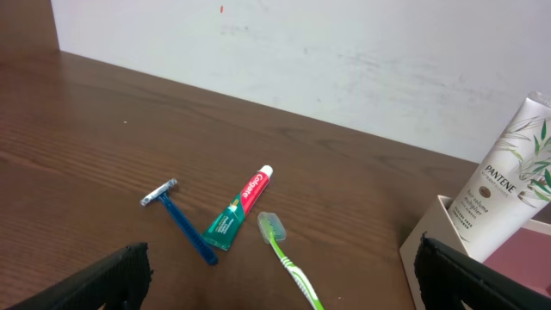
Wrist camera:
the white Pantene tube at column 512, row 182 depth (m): 0.218
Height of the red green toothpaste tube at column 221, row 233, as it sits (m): 0.023
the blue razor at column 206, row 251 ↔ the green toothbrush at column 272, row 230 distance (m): 0.075
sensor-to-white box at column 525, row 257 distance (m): 0.313
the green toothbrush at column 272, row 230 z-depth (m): 0.309
